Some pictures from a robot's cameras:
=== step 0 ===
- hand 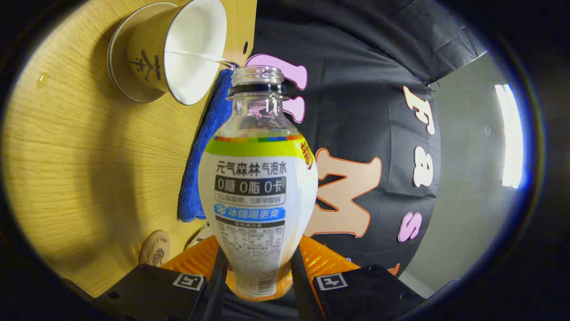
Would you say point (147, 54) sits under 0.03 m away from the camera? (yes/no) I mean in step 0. No
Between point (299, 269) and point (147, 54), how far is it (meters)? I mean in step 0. 0.151 m
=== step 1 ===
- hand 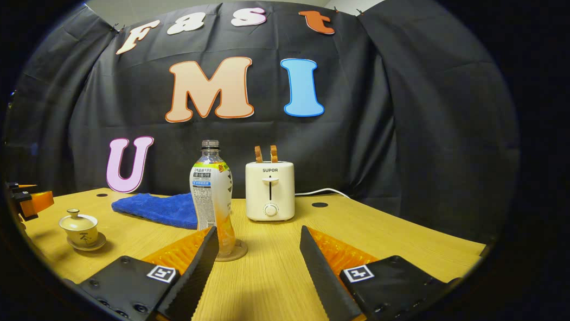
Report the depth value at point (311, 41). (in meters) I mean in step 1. 0.649 m
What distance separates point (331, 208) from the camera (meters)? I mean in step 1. 0.532 m
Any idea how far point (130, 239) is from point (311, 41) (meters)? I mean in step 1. 1.040 m
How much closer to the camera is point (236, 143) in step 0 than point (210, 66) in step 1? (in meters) 0.553 m
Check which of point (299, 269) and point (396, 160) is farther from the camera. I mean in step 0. Point (396, 160)
